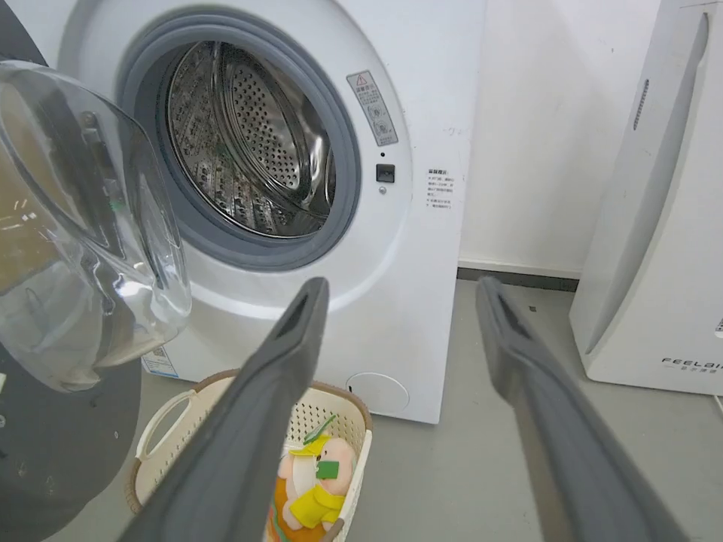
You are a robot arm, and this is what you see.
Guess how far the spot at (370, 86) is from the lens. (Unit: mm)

Seen from the camera, the spot at (370, 86) lies at a depth of 390 mm.

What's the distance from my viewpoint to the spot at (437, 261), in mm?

From where the picture was taken, the spot at (437, 261) is about 461 mm away.

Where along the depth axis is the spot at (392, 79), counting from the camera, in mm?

The range from the camera to the spot at (392, 79) is 367 mm.

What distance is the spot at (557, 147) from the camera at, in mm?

The estimated depth of the spot at (557, 147) from the camera is 801 mm.

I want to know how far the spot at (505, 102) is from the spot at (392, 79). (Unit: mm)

Straight-line distance, the spot at (505, 102) to the spot at (392, 79): 539 mm.

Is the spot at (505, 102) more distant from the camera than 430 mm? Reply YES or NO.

YES.

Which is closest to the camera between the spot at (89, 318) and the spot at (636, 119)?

Of the spot at (89, 318) and the spot at (636, 119), the shallower in depth is the spot at (89, 318).

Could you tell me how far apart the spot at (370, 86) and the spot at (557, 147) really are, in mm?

Going straight from the spot at (370, 86) to the spot at (557, 147) covers 606 mm.

